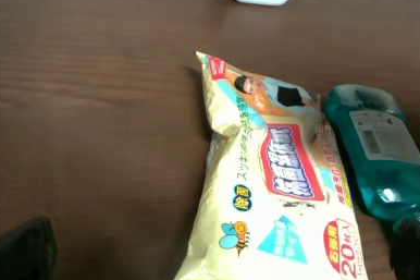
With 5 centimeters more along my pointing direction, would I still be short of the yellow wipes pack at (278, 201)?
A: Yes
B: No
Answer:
A
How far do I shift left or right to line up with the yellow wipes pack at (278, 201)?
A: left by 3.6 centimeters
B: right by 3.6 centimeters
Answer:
B
